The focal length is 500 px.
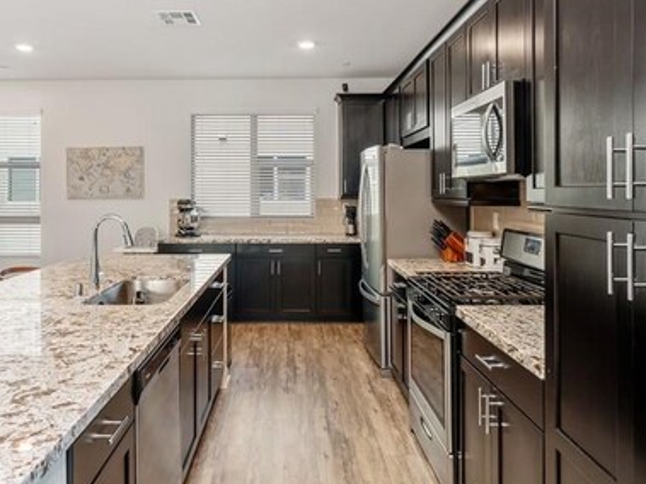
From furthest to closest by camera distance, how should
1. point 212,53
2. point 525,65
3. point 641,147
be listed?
1. point 212,53
2. point 525,65
3. point 641,147

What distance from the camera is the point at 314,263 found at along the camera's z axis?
5.26 m

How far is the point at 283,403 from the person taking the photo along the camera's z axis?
3289mm

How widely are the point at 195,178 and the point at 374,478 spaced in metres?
4.10

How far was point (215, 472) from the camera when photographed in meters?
2.47

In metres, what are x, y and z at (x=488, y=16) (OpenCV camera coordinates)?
(0.80, -1.10, 2.39)

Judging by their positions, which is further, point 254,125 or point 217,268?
point 254,125

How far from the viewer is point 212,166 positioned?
5.69 meters

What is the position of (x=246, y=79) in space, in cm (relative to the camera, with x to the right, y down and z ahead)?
(-91, -190, 559)

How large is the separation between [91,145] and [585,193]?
5.58m

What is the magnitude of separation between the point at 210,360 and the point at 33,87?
4.51 meters

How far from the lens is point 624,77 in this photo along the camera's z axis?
1042mm

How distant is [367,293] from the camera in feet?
13.7

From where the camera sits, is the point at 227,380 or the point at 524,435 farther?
the point at 227,380

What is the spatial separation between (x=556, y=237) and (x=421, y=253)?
2322 mm

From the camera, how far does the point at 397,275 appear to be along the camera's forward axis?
342cm

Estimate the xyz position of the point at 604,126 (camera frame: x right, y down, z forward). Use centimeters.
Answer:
(61, -26, 112)

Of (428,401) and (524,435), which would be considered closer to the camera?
(524,435)

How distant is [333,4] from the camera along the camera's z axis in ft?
11.1

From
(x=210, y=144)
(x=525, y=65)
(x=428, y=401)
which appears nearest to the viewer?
(x=525, y=65)

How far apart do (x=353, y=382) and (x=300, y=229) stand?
2.46 m

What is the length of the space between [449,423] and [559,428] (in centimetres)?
86

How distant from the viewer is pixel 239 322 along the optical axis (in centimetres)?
527
